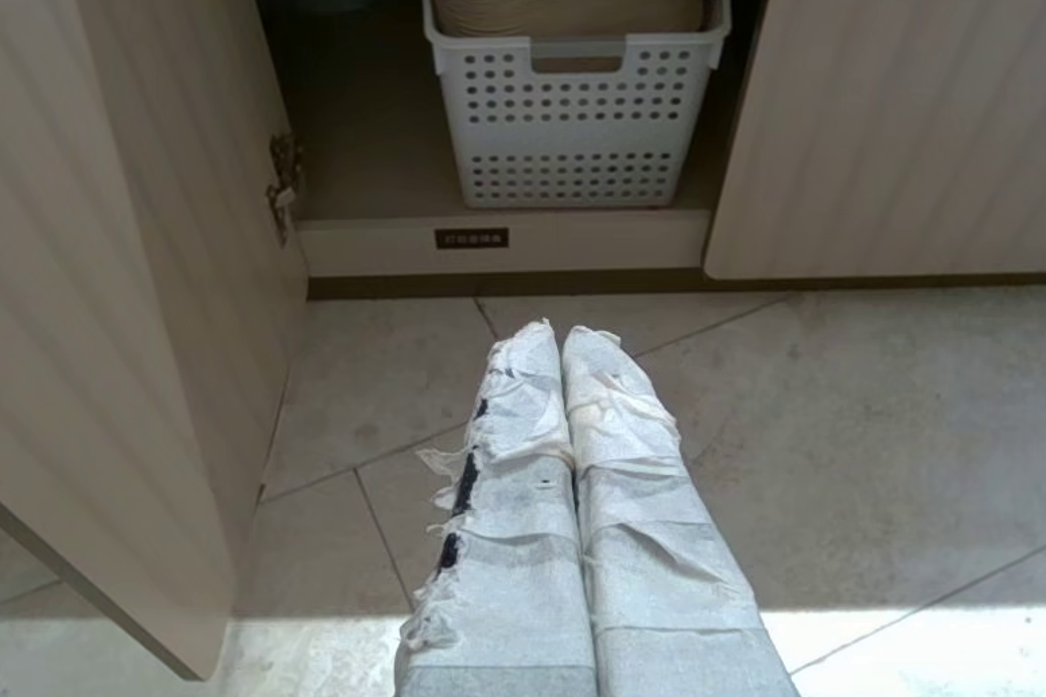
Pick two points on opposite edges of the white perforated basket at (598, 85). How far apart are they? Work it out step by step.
True size ≈ 24.2 cm
Endpoints: (447, 114), (717, 63)
Size in pixels = √((717 - 447)² + (114 - 63)²) = 275 px
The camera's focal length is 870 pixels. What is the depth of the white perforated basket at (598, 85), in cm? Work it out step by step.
Depth = focal length · true size / size in pixels = 870 · 24.2 / 275 = 76.6 cm
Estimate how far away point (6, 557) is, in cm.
79.2
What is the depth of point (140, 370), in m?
0.543
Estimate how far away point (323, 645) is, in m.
0.742
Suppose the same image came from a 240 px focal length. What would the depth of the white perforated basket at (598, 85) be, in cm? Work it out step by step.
Depth = focal length · true size / size in pixels = 240 · 24.2 / 275 = 21.1 cm
